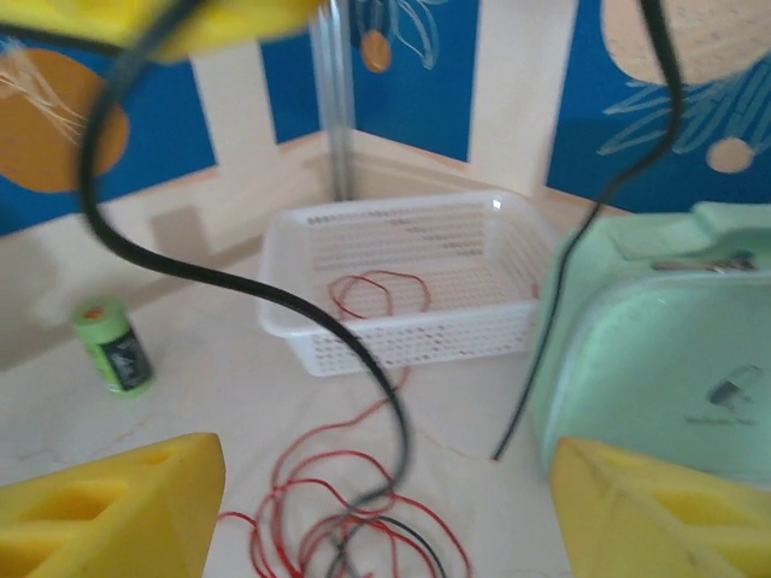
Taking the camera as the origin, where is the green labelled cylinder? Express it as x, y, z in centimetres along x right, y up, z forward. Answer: (-27.7, -3.3, 46.1)
